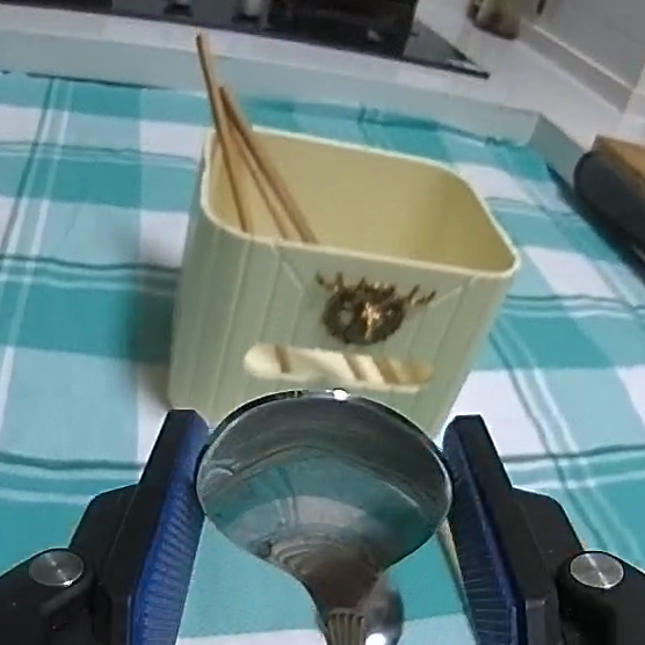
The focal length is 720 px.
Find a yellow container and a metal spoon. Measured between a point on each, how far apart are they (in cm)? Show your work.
Yellow container: pixel (388, 312), depth ~ 33.5 cm
Metal spoon: pixel (382, 631), depth ~ 28.4 cm
Offset in the image plane ~ 13.9 cm
Depth offset = 33.5 - 28.4 = 5.1 cm
Total distance = sqrt(offset in the image plane**2 + depth offset**2) = sqrt(13.9**2 + 5.1**2) = 14.8 cm
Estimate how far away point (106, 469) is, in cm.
32.9
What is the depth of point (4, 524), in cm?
28.3
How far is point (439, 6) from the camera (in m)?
1.37
